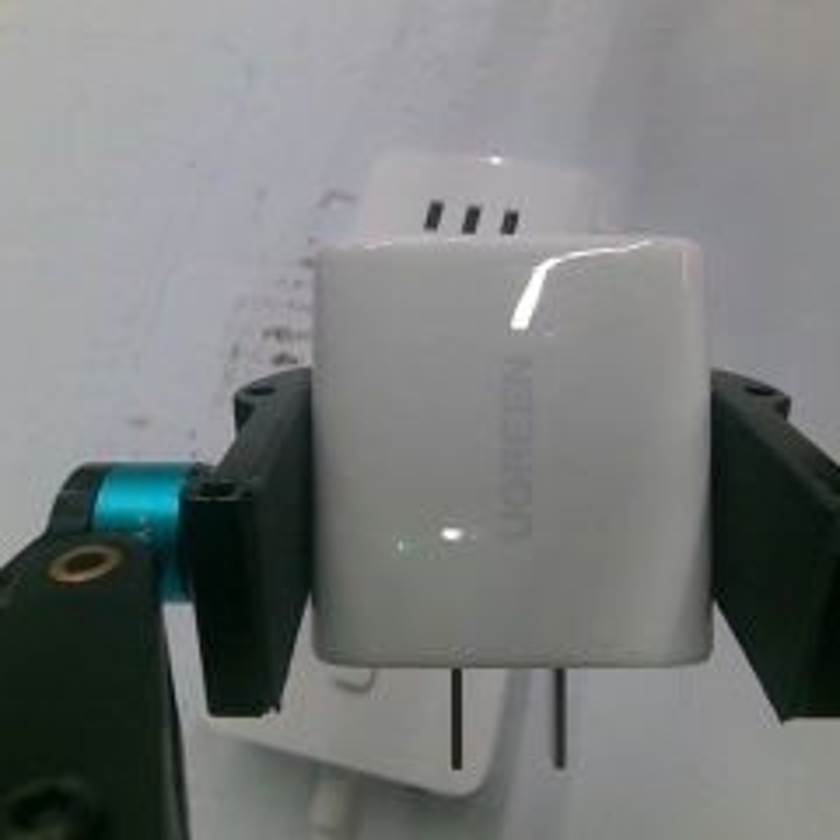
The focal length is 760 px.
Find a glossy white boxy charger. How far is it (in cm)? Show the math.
Location: (509, 400)
Edges: (510, 239), (510, 666)
Apparent size = 666 - 239 = 427 px
Real size ≈ 5.3 cm
Depth = focal length × real size / apparent size = 760 × 5.3 / 427 = 9.4 cm
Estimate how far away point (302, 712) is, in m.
0.215
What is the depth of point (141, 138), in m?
0.350
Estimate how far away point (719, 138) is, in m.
0.312
